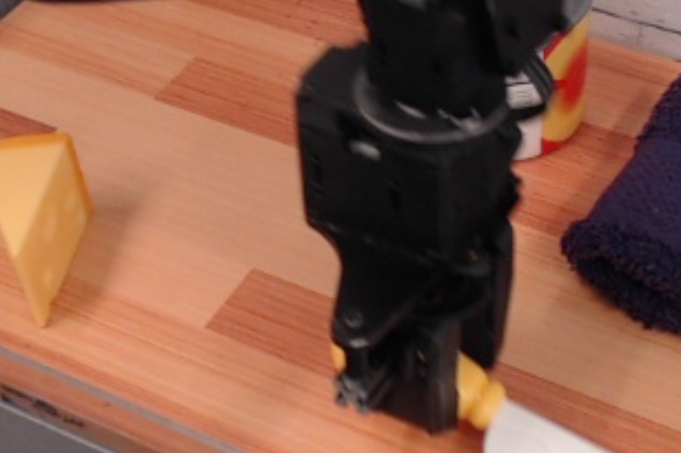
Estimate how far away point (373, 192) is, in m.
0.364
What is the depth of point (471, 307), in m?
0.417
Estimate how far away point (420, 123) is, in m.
0.339
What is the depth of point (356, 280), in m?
0.361
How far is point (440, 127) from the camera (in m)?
0.338
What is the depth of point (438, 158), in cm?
34.5
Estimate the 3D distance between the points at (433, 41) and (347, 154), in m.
0.048
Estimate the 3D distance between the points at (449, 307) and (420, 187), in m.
0.077
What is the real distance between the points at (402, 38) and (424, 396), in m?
0.109
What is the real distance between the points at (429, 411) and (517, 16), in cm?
12.5
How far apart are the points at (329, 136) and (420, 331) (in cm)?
5.8
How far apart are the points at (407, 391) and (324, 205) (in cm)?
6.4
